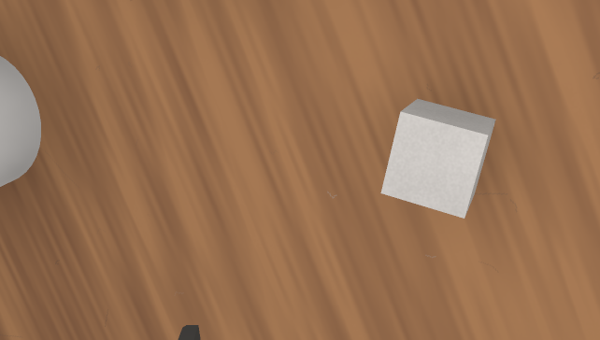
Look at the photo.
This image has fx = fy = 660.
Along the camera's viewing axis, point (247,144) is 20 cm out.
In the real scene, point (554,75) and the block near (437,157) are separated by 4 cm, point to point.
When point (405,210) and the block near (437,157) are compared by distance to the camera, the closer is the block near (437,157).
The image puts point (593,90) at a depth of 16 cm.
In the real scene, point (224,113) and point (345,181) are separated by 4 cm, point to point.
